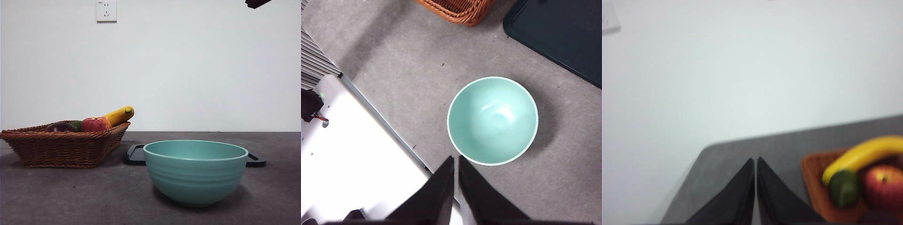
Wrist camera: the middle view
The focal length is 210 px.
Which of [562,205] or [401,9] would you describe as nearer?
[562,205]

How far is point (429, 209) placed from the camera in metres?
0.072

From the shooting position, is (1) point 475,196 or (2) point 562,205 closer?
(1) point 475,196

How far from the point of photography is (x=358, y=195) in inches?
15.15

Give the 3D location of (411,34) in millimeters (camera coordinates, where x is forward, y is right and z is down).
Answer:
(435, -90, -158)

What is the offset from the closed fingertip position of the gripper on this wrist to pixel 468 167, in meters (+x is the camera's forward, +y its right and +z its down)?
(-0.019, 0.005, -0.002)

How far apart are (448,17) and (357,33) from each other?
27.1 centimetres

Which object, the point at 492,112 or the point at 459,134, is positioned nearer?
the point at 459,134

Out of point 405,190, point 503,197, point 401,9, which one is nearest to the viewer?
point 503,197

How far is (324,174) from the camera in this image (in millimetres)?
425

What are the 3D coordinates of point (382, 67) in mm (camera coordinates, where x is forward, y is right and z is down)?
(442, -152, -92)

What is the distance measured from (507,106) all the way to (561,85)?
0.269ft

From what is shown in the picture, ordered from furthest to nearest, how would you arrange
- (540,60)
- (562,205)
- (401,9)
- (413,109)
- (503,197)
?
(401,9) > (413,109) > (540,60) > (562,205) > (503,197)

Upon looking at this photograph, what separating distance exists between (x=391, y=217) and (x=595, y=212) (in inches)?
11.26

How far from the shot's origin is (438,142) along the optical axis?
14.05 inches

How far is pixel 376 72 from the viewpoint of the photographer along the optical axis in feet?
1.460

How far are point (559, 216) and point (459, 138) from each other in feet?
0.536

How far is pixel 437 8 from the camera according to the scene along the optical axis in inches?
13.66

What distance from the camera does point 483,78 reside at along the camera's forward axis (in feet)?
0.976

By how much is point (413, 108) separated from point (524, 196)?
23.2 cm

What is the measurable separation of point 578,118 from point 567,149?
45 mm

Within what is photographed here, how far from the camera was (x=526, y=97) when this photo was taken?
0.915 ft

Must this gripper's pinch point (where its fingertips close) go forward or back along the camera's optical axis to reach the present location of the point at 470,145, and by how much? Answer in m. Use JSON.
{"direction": "forward", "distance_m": 0.190}

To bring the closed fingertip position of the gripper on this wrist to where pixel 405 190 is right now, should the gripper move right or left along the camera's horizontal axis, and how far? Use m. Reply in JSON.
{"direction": "left", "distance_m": 0.084}

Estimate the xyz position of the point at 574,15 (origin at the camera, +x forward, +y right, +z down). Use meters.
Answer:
(0.323, 0.181, -0.148)

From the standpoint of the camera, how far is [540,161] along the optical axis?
296 mm

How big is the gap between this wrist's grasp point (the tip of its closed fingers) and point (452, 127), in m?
0.178
